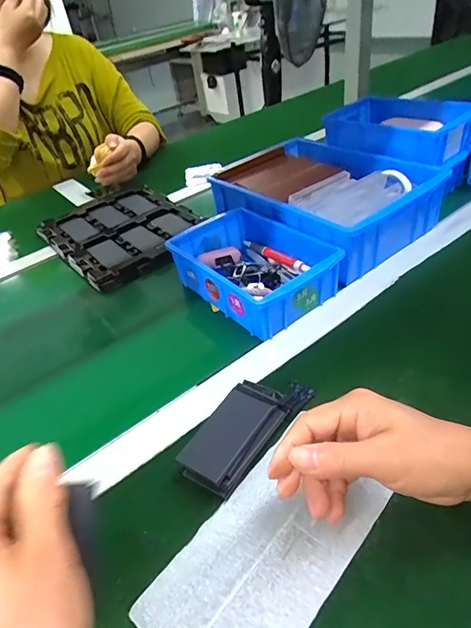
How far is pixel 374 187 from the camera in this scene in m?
0.60

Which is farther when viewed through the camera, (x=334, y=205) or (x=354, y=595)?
(x=334, y=205)

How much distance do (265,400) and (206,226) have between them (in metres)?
0.29

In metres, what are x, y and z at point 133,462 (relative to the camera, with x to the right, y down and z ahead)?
(-0.090, 0.131, 0.377)

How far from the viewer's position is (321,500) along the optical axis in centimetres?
28.2

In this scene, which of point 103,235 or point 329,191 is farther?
point 103,235

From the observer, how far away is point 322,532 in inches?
12.28

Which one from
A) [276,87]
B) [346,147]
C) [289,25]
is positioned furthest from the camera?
[276,87]

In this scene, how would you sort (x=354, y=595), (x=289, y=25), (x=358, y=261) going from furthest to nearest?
(x=289, y=25) → (x=358, y=261) → (x=354, y=595)

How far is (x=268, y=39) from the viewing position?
1.26 meters

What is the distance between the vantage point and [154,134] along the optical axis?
1.01 metres

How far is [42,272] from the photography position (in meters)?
0.65

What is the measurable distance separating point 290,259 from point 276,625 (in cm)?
39.4

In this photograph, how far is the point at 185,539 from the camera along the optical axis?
1.048 ft

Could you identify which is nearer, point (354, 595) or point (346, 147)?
point (354, 595)

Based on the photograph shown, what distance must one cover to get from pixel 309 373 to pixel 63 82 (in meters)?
0.81

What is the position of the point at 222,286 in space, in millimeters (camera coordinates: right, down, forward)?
(-15, -31, 481)

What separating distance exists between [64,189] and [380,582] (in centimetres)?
88.9

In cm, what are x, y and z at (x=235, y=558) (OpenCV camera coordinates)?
(0.0, 17.5, 30.6)

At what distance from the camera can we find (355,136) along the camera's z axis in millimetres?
653

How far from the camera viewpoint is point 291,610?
0.906 ft

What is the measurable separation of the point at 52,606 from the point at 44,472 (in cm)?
6.3
